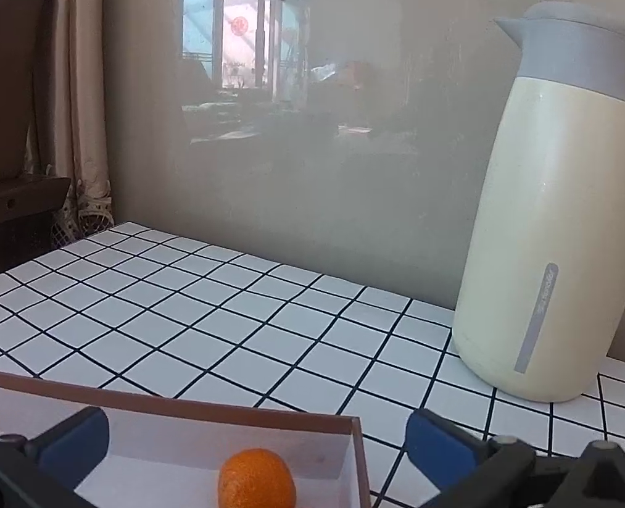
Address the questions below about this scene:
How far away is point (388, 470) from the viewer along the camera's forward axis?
0.774 feet

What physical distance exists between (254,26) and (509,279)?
0.370m

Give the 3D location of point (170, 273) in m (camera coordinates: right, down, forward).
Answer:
(-0.141, 0.018, 0.444)

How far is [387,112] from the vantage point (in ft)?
1.410

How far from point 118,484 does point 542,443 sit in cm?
26.0

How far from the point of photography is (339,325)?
37.8 cm

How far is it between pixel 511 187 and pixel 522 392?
0.143 m

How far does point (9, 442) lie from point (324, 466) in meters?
0.165

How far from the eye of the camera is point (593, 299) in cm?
26.4

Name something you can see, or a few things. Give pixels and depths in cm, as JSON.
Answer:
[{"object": "orange", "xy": [256, 489], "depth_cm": 17.6}, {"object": "cream thermos jug", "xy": [561, 230], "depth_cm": 26.0}]

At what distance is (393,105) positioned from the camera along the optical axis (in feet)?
1.396

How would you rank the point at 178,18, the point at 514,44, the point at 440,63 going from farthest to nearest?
1. the point at 178,18
2. the point at 440,63
3. the point at 514,44

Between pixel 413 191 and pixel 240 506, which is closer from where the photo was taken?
pixel 240 506

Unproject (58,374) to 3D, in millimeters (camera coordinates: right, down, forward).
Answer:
(-176, 81, 277)

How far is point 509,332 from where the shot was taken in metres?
0.291

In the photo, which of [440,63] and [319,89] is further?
[319,89]

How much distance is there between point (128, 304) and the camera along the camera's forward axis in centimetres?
37.9

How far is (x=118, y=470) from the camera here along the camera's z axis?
8.07 inches
